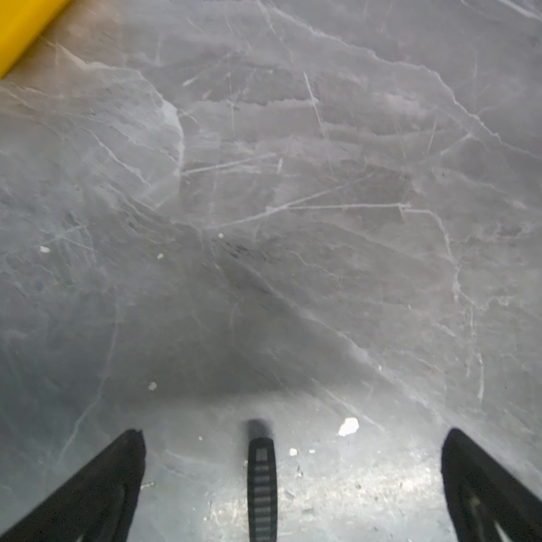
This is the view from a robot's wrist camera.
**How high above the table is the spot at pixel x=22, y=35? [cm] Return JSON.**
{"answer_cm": 2.0}

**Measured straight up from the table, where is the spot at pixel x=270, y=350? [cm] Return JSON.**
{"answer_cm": 0.0}

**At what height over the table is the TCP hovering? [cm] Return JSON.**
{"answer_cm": 8.8}

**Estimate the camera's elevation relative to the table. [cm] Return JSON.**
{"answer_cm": 19.0}

